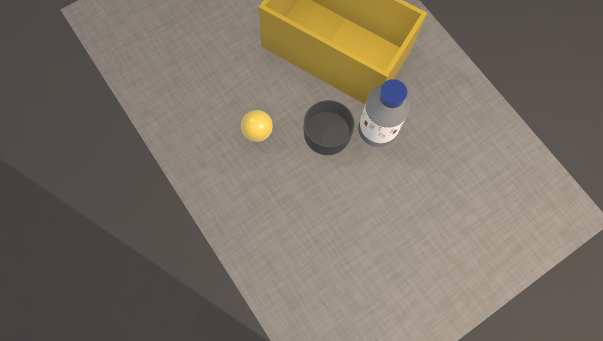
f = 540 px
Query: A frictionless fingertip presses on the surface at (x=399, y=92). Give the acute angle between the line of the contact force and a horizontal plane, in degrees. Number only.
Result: 90
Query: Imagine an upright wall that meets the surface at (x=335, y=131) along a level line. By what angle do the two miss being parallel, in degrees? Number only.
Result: 90
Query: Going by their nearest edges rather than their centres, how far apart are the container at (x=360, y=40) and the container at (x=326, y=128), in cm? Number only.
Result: 3.1
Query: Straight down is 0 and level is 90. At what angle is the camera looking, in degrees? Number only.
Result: 18
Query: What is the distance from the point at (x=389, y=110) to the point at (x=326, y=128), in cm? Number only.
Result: 11.2
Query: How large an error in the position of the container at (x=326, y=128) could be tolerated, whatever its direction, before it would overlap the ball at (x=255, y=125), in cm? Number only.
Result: 3.9
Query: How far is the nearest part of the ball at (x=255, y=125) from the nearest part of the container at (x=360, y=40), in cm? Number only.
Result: 8.9
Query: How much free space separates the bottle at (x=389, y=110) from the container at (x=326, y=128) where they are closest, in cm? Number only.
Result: 1.0
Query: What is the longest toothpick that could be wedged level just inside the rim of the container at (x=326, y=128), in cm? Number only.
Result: 6.1
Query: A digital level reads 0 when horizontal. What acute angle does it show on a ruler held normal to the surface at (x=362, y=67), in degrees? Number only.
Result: 1
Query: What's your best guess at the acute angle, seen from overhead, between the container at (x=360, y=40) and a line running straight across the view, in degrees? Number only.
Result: 31
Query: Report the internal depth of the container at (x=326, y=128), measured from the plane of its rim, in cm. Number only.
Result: 3.1
